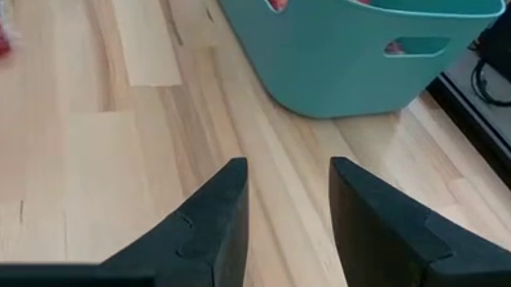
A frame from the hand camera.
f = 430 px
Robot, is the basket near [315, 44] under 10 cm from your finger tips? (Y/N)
N
